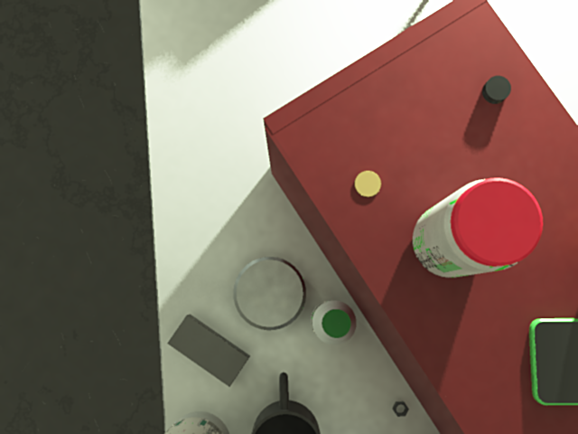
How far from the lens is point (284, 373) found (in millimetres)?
708

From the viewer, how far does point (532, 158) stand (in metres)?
0.578

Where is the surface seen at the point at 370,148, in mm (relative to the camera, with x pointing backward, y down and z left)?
(-579, -62, -74)

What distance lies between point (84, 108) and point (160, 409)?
2.357ft

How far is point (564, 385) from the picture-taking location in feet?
1.781

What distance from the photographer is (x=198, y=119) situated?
2.621 feet

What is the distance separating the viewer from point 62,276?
4.767 feet

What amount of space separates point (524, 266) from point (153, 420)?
106.8 cm

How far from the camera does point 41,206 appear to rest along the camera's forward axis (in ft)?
4.837

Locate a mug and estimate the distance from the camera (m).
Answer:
[285, 420], 0.746 m

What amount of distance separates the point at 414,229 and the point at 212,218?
0.296 metres

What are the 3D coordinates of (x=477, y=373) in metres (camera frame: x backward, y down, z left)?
(-0.553, 0.136, -0.164)

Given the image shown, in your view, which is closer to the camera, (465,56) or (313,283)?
(465,56)

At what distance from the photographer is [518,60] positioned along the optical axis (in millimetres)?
590

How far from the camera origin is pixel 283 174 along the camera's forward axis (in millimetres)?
667

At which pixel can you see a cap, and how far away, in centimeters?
(496,89), 57.4 centimeters

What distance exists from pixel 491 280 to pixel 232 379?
32.2cm

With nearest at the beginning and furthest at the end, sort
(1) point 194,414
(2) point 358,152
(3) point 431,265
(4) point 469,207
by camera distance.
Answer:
(4) point 469,207 → (3) point 431,265 → (2) point 358,152 → (1) point 194,414

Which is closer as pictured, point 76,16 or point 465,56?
point 465,56
